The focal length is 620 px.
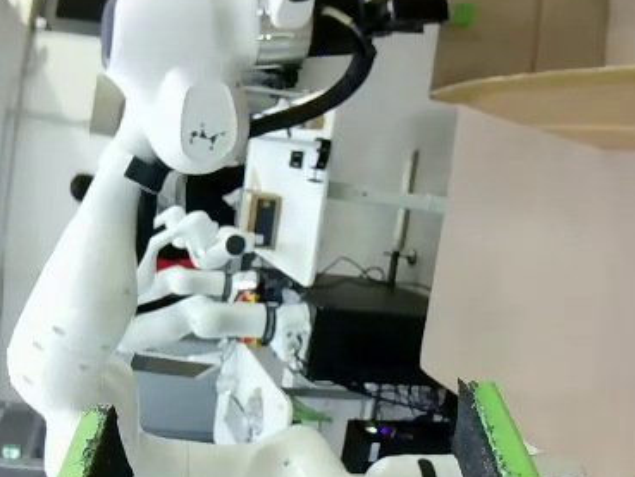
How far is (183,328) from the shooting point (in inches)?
74.91

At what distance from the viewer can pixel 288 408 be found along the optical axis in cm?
177.4

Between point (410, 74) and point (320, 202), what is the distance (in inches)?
58.80

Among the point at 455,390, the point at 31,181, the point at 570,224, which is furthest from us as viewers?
the point at 31,181

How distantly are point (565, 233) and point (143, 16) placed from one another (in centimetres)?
52.2

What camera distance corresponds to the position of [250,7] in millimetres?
509

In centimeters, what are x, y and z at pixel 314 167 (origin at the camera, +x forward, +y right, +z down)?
(179.3, -0.8, -20.3)

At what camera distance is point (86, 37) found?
5.049m

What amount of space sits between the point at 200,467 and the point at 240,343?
1.710m

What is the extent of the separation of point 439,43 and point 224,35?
0.718ft

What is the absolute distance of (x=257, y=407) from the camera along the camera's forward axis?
2070mm

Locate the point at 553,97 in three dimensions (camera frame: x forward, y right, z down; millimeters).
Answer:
(471, 190, -113)

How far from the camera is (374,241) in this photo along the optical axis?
3.177m

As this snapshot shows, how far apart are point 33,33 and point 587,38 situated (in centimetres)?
531.1

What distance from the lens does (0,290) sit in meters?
4.986

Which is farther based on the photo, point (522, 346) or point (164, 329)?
point (164, 329)

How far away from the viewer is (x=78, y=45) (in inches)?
197.53

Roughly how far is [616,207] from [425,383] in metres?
1.538

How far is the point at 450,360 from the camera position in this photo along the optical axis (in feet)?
3.022

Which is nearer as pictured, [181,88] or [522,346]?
[181,88]

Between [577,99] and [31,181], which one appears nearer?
[577,99]

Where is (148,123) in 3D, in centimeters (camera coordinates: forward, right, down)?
(51.9, -14.4, -10.0)

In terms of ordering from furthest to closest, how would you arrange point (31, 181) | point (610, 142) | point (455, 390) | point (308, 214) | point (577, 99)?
1. point (31, 181)
2. point (308, 214)
3. point (455, 390)
4. point (610, 142)
5. point (577, 99)
